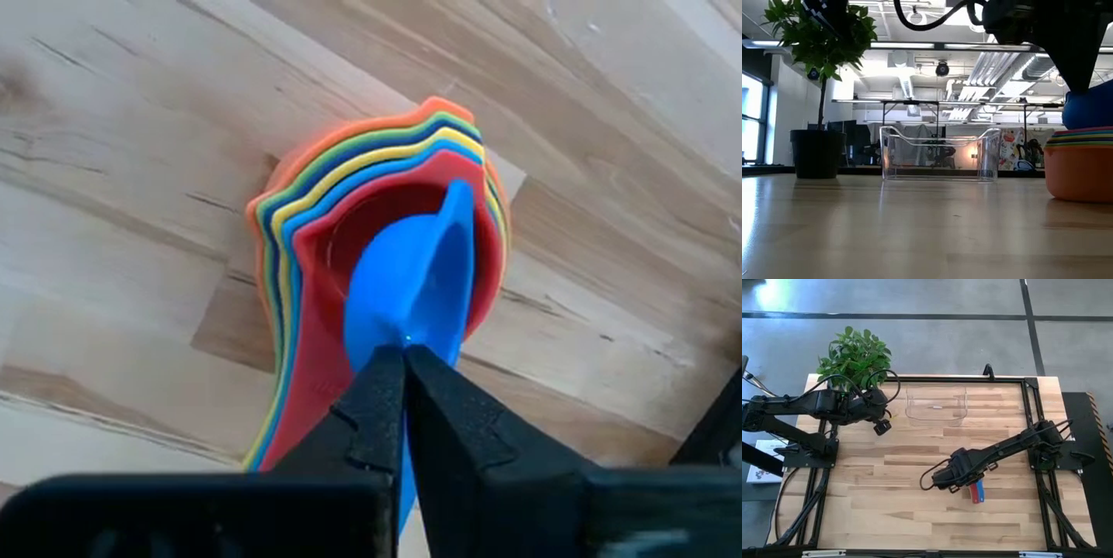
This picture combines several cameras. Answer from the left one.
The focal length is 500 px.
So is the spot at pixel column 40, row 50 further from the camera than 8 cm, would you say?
Yes.
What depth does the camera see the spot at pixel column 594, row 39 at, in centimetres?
Around 21.4 cm.
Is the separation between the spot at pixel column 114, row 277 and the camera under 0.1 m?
No.
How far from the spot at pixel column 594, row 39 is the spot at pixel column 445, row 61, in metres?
Around 0.068 m.
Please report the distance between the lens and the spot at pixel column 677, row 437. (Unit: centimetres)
Around 32.7 cm.
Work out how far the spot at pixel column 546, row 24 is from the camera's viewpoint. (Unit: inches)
Around 8.1 in.
